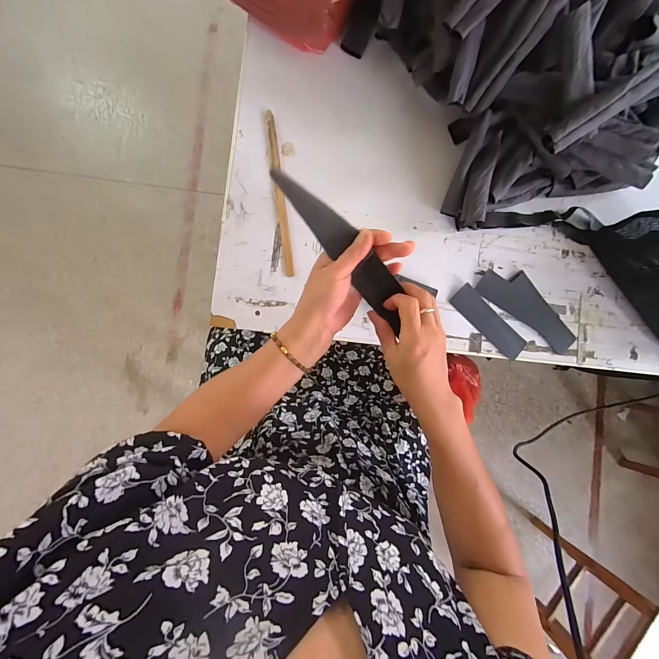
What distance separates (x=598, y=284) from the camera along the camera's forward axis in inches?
20.99

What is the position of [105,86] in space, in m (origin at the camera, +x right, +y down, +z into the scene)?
(-0.925, -1.004, 1.247)

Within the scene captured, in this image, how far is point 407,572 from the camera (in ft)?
0.814

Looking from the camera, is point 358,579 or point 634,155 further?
point 634,155

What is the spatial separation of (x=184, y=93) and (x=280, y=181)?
141.1 centimetres

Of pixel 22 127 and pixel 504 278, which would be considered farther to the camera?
pixel 22 127

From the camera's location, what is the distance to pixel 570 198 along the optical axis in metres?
0.534

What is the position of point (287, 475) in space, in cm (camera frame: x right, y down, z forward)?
(-4.2, 14.4, 29.8)

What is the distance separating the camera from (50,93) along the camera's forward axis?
1.300 meters

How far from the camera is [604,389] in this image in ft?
4.522

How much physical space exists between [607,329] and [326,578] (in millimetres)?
611

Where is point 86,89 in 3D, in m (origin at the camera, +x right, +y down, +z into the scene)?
(-1.001, -0.988, 1.245)

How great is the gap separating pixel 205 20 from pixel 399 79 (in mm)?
1335

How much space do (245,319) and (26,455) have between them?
1.333m

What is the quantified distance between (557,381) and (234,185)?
1.502m

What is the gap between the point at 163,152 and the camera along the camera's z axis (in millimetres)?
1267

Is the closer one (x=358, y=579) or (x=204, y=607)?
(x=204, y=607)

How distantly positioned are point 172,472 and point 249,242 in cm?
34.4

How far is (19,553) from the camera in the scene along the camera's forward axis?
17.4 cm

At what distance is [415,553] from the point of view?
0.268m

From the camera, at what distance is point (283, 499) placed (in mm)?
264

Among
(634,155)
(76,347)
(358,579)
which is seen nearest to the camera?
(358,579)

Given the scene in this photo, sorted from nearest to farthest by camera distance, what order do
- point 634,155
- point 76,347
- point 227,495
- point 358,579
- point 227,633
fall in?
point 227,633, point 358,579, point 227,495, point 634,155, point 76,347
